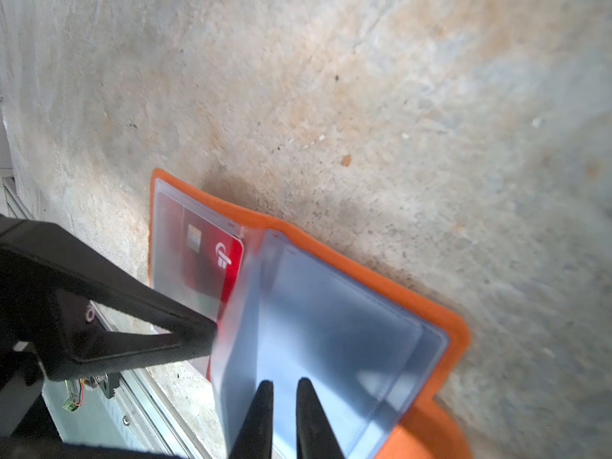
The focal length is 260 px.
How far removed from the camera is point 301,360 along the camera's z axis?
106mm

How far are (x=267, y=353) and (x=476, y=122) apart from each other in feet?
0.355

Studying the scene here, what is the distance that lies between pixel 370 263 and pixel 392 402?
45 mm

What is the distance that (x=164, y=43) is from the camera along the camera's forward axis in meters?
0.131

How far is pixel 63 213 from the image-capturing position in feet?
0.854

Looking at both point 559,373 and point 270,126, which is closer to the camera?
point 559,373

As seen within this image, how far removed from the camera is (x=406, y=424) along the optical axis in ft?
0.287

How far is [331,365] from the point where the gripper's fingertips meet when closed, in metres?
0.023

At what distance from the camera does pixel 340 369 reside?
0.319 feet

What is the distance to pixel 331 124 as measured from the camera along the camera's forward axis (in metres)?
0.093

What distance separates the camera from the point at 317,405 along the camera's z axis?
0.076 meters

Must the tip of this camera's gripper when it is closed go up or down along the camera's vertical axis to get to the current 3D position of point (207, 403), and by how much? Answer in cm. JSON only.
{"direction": "down", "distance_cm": 5.5}

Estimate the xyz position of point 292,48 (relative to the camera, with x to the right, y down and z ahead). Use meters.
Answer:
(-0.006, -0.060, 0.096)

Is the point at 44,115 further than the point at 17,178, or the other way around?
the point at 17,178

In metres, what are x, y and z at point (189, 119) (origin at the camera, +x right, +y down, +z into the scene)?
(-0.061, -0.052, 0.130)

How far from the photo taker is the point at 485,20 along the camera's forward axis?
7.0 cm

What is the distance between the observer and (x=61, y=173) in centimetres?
24.3

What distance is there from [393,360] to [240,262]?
70mm

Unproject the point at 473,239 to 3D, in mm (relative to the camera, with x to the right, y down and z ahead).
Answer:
(46, 3, 77)

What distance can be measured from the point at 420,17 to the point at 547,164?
0.156 feet

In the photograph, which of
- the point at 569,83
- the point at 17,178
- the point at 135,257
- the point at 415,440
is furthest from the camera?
the point at 17,178

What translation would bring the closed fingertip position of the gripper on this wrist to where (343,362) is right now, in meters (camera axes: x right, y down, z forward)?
(0.024, -0.009, 0.007)

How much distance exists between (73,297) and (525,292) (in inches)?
6.04

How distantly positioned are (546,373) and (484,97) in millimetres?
69

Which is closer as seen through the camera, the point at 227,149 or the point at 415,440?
the point at 415,440

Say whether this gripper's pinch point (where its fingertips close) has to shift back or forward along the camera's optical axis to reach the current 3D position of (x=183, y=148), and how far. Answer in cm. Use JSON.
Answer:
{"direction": "forward", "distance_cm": 4.6}

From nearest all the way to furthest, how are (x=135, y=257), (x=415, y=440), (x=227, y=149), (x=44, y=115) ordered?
(x=415, y=440), (x=227, y=149), (x=135, y=257), (x=44, y=115)
